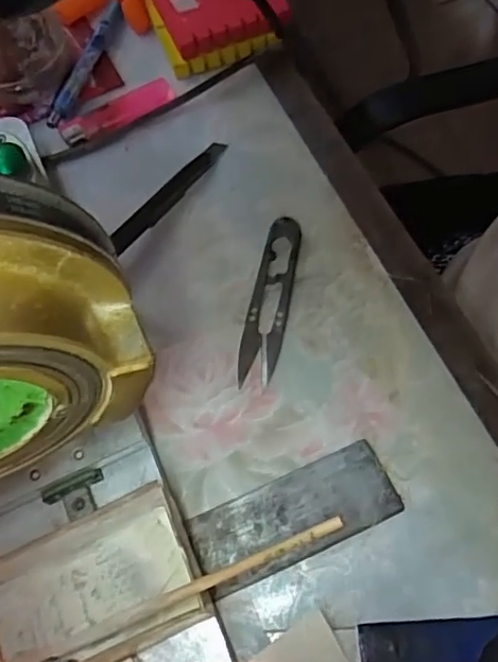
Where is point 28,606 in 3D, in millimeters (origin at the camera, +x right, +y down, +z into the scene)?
(-94, 117, 264)

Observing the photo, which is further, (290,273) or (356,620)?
(290,273)

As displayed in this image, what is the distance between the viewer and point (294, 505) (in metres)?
0.29

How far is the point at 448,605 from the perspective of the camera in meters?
0.27

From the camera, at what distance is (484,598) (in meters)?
0.27

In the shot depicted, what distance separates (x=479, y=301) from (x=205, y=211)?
180mm

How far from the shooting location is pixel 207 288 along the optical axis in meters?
0.35

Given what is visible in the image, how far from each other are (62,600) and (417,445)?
179 mm

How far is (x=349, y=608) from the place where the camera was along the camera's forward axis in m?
0.28

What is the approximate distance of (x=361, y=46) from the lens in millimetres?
1207

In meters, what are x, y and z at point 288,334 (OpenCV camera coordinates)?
(0.022, 0.002, 0.330)

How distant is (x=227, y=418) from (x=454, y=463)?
0.12 metres

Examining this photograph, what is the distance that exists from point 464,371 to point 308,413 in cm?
8.6

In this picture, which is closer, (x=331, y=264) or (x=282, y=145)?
(x=331, y=264)

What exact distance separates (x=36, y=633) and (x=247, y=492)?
0.11 metres

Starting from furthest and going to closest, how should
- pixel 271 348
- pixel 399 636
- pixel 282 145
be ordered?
pixel 282 145, pixel 271 348, pixel 399 636

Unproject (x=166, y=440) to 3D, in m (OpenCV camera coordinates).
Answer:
(-0.042, 0.056, 0.311)

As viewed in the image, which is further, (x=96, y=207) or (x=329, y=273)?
(x=96, y=207)

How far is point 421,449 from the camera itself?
30.1 centimetres

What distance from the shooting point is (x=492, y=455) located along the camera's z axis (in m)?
0.30

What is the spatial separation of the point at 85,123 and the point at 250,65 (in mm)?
118

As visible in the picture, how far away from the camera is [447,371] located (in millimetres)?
315

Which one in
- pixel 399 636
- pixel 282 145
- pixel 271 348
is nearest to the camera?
pixel 399 636
